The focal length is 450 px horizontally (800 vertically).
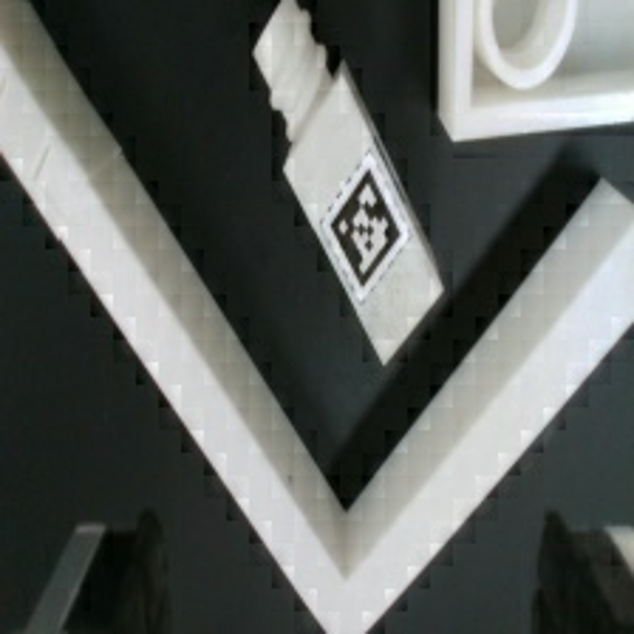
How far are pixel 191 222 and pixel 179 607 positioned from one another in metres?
0.132

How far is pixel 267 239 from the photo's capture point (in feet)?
0.681

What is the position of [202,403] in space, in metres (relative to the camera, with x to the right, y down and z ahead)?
(-0.052, 0.022, 0.196)

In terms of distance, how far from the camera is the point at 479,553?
0.796 ft

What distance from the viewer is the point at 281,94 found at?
0.171 metres

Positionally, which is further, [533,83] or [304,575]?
[304,575]

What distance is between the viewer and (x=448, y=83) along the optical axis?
0.558ft

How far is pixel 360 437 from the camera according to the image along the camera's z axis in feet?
0.748

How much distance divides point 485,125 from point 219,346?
122mm

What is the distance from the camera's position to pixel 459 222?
20.1 cm

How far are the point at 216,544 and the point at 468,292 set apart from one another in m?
0.155

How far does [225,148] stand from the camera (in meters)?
0.199

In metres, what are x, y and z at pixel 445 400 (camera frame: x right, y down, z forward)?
(0.059, 0.024, 0.212)

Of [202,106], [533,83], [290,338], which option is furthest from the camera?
[290,338]

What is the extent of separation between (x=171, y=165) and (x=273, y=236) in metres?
0.049

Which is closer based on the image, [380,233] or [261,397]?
[380,233]

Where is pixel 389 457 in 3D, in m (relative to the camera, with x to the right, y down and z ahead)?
(0.034, 0.042, 0.227)

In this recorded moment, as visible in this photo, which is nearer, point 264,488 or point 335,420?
point 264,488

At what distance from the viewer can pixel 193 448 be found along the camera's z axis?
0.776 ft

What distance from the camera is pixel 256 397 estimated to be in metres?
0.209

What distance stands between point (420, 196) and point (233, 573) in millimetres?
156

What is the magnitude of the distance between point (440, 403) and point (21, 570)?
9.57 inches

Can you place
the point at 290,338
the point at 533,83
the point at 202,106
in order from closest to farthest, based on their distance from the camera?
1. the point at 533,83
2. the point at 202,106
3. the point at 290,338
